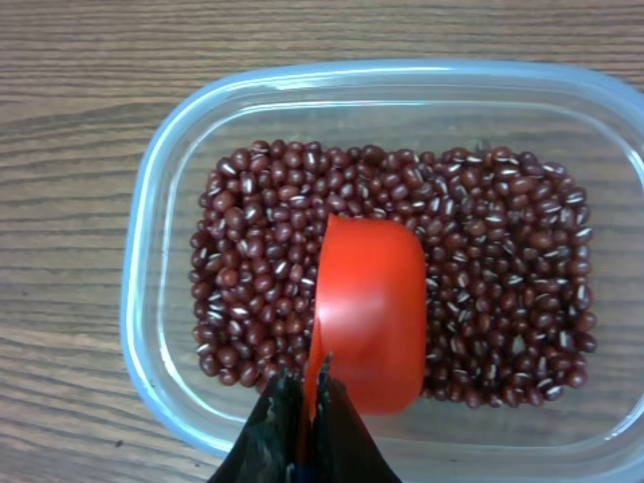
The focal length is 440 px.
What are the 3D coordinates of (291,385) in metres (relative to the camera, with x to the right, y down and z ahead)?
(-0.006, 0.028, 0.084)

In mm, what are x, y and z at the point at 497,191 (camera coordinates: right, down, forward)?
(62, -18, 155)

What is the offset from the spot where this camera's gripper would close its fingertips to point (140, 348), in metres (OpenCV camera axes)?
(-0.051, -0.004, 0.029)

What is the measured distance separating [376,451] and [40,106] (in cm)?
25.2

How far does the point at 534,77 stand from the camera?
12.1 cm

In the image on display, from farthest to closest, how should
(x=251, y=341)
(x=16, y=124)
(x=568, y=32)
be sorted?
(x=16, y=124), (x=568, y=32), (x=251, y=341)

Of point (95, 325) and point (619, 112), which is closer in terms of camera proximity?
point (619, 112)

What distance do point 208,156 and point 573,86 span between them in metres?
0.11

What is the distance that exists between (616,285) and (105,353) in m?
0.23

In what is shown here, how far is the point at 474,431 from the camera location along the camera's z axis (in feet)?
0.58

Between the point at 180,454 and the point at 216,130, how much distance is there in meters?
0.14

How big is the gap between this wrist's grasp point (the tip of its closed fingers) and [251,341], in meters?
0.06

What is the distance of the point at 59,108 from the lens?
0.23 metres

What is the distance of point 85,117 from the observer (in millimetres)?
224

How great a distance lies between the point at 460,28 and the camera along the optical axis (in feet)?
0.67

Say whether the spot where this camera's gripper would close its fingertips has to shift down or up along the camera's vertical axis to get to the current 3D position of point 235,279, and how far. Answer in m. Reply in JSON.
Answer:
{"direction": "up", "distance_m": 0.021}

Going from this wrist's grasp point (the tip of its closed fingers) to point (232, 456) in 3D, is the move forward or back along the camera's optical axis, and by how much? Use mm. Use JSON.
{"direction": "back", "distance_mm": 34}

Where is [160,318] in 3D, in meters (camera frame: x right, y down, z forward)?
(-0.049, 0.024, 0.132)

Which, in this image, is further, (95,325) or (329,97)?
(95,325)

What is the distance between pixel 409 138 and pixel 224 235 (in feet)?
0.24

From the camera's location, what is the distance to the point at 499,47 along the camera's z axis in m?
0.20

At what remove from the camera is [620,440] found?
110 millimetres

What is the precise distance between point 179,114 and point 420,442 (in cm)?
15.5

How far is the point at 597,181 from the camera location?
0.607 feet

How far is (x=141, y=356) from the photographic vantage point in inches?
4.86

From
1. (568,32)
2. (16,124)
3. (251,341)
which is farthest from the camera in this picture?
(16,124)

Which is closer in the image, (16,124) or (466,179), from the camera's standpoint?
(466,179)
